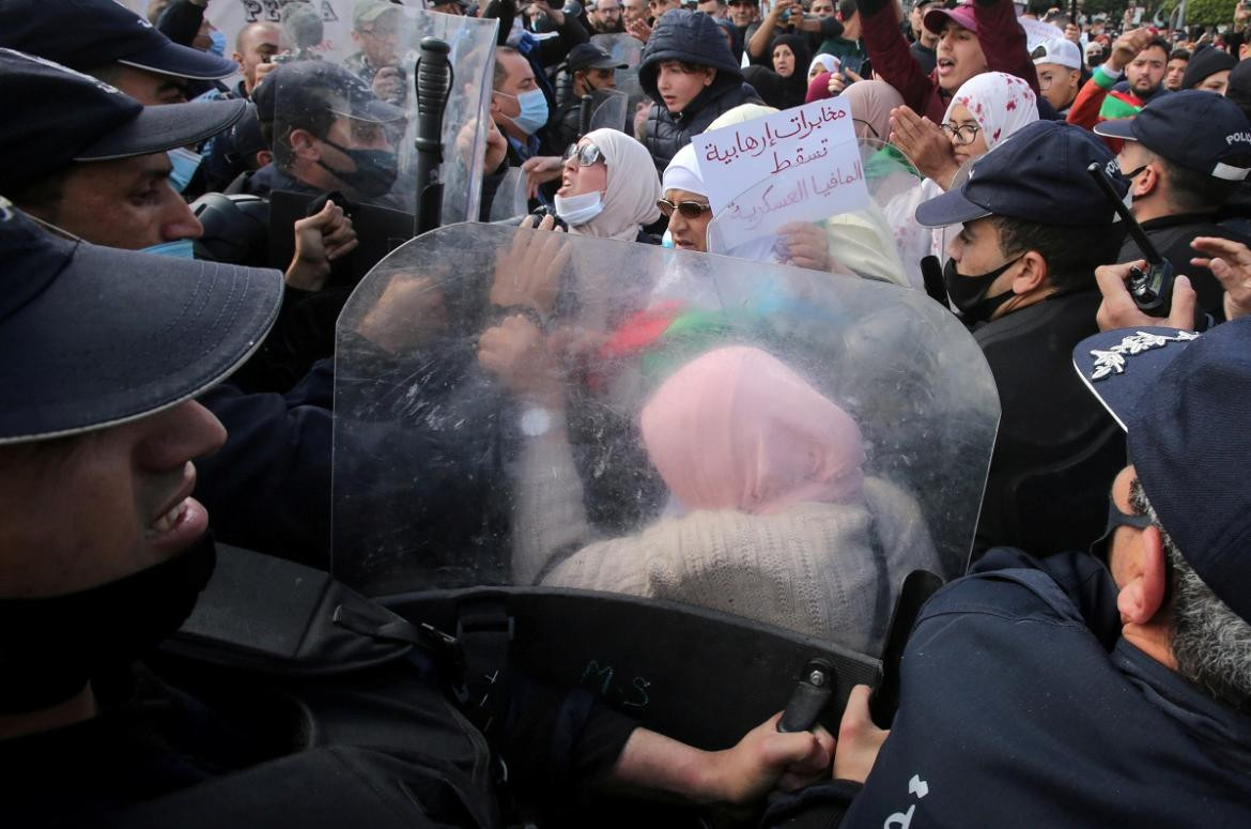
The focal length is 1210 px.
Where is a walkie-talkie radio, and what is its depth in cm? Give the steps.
Position in the image: (1157, 265)
Opposite edges: (1097, 163), (1167, 316)
Apparent span = sqrt((1167 - 1097)**2 + (316 - 163)**2) = 168 px
Physical span ~ 22.3 cm
Distance = focal length * physical span / apparent span = 1210 * 22.3 / 168 = 160.6 cm
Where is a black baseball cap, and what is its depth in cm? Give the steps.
Position in the image: (1029, 181)
Opposite edges: (919, 205), (1111, 160)
Apparent span = sqrt((1111 - 919)**2 + (205 - 160)**2) = 197 px
Physical span ~ 26.9 cm
Distance = focal length * physical span / apparent span = 1210 * 26.9 / 197 = 165.2 cm
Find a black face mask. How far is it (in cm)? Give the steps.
Position in the image: (367, 170)
Opposite edges: (318, 159), (395, 178)
Apparent span = sqrt((395 - 318)**2 + (178 - 159)**2) = 79 px
Physical span ~ 12.6 cm
Distance = focal length * physical span / apparent span = 1210 * 12.6 / 79 = 193.0 cm
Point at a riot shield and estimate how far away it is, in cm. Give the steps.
Position in the image: (653, 460)
Opposite edges: (338, 415), (978, 505)
Apparent span = sqrt((978 - 338)**2 + (505 - 415)**2) = 646 px
Physical span ~ 61.8 cm
Distance = focal length * physical span / apparent span = 1210 * 61.8 / 646 = 115.8 cm
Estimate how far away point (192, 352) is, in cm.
88.8
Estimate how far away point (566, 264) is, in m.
1.16
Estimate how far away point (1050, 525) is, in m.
1.50
